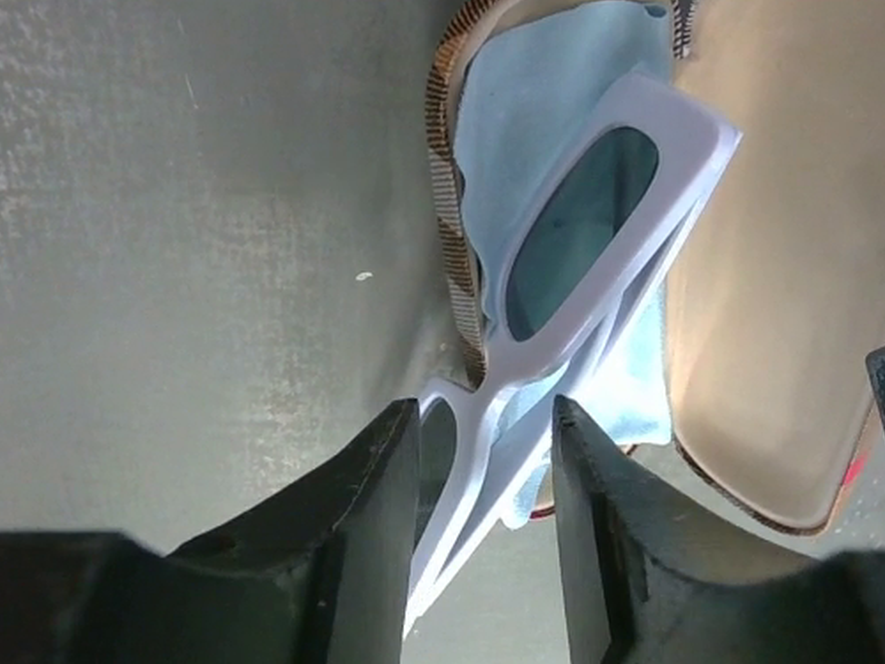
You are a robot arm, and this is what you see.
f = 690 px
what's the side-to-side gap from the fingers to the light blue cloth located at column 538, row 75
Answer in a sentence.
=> Laterally, the light blue cloth located at column 538, row 75 lies away from the gripper tips by 11 mm right.
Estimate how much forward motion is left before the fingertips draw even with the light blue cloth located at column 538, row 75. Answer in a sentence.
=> Ignoring sideways offset, the light blue cloth located at column 538, row 75 is ahead of the fingertips along the gripper's axis by 48 mm.
